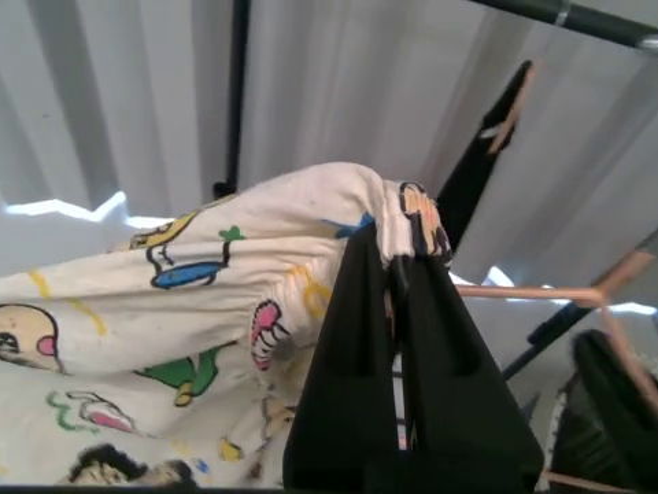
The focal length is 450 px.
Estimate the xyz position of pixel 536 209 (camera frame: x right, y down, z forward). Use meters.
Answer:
(0.629, -0.114, 1.325)

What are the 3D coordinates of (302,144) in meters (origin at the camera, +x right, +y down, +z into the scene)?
(-0.074, -0.284, 1.243)

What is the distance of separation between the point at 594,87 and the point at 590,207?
42.2 centimetres

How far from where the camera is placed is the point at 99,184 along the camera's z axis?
1415 millimetres

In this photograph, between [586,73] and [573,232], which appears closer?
[586,73]

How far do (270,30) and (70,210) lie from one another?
92.2cm

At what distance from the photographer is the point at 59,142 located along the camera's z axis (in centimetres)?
125.4

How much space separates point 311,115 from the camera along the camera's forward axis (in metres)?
1.168

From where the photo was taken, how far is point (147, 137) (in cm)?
124.4

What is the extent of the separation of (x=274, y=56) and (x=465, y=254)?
0.905 m

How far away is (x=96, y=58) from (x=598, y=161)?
1289 millimetres

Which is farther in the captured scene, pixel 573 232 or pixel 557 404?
pixel 573 232

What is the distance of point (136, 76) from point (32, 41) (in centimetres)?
21.9

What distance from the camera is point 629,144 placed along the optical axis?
1.101 meters

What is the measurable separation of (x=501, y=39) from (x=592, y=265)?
92.3 centimetres

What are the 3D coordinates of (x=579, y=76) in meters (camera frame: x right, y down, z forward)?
(0.565, -0.386, 0.979)

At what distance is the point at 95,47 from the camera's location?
104.0cm

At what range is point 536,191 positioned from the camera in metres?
1.270

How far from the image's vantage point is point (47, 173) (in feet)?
4.488

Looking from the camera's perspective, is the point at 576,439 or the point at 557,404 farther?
the point at 576,439

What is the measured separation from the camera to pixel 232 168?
72.3 cm
